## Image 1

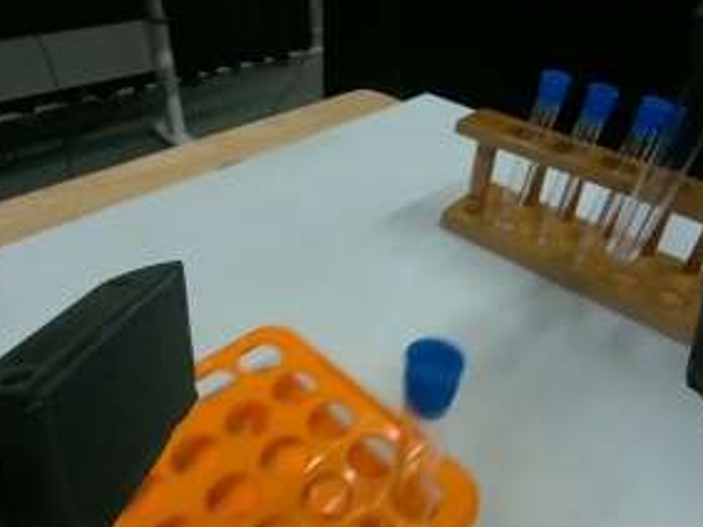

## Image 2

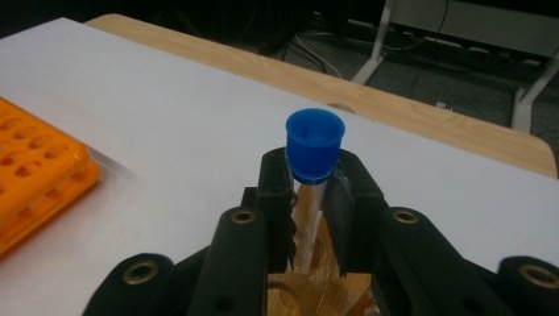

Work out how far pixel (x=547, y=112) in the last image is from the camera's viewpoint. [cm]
135.3
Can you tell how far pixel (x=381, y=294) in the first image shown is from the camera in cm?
34.4
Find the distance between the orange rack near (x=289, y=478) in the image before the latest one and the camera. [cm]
19.2
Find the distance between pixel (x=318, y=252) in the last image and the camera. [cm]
10.1
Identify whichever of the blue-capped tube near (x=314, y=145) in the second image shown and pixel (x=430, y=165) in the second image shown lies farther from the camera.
pixel (x=430, y=165) in the second image shown
